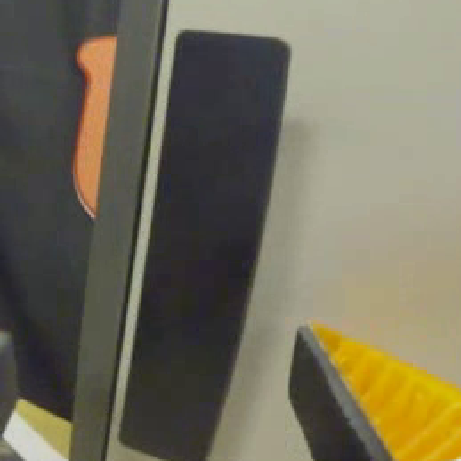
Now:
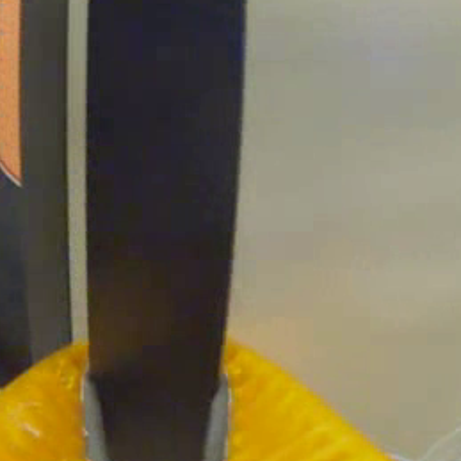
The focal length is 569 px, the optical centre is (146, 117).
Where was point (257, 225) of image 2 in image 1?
hidden
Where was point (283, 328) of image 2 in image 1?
hidden
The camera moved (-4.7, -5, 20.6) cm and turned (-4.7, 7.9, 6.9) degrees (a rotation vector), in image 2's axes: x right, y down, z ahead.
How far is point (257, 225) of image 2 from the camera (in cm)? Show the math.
In image 1: hidden, so can't triangulate
Depth ≈ 15.4 cm
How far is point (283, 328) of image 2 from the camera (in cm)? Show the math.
In image 1: hidden, so can't triangulate
Depth ≈ 15.5 cm
